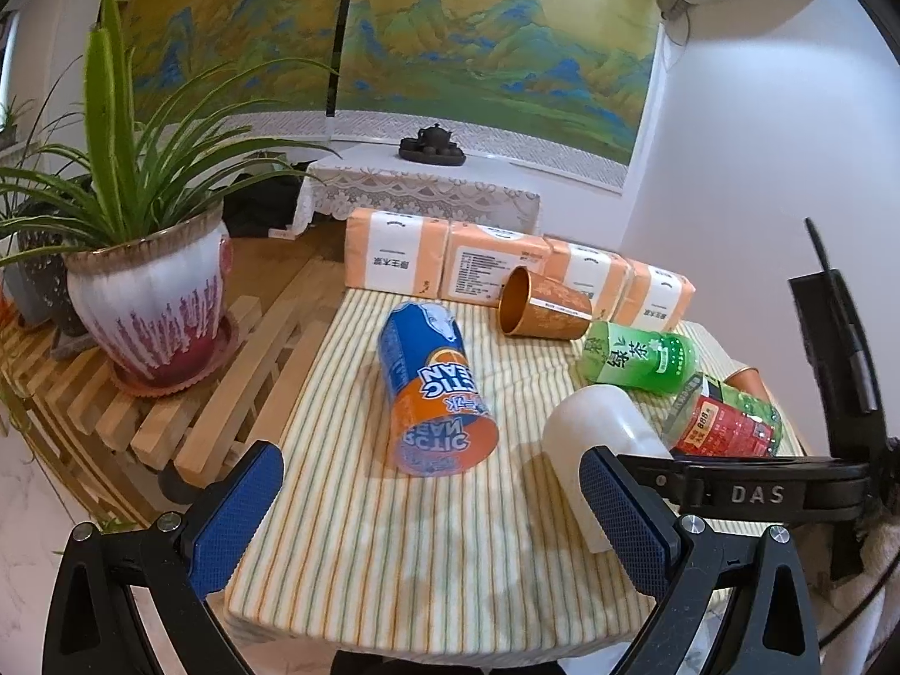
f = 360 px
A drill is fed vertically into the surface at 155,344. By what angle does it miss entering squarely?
~74°
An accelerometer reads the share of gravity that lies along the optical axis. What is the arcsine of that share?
~36°
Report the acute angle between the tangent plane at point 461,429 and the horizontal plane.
~90°
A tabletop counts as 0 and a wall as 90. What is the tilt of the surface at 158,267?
~80°
